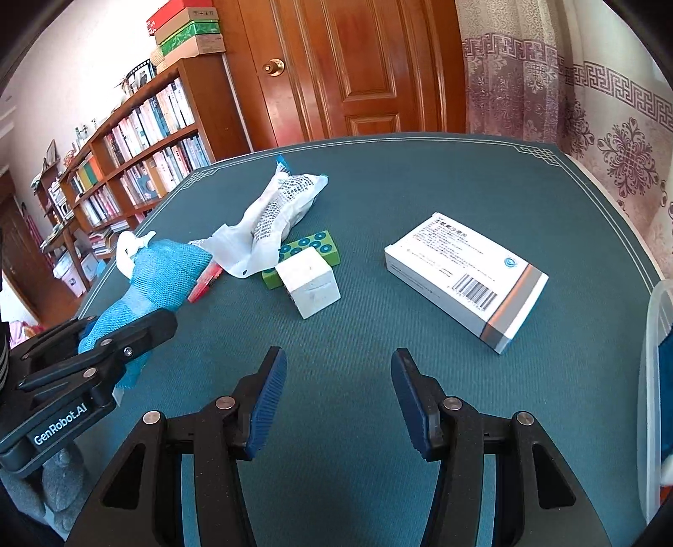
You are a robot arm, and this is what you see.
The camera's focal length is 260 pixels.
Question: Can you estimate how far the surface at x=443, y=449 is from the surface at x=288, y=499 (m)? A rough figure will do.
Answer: 0.09 metres

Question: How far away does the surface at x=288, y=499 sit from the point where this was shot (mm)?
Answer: 99 millimetres

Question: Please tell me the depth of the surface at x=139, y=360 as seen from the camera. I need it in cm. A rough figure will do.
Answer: 11 centimetres

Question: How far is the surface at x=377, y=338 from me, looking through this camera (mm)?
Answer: 154 millimetres

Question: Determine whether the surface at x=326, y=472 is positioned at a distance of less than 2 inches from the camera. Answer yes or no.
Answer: No

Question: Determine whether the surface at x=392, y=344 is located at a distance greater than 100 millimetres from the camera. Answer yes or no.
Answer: Yes

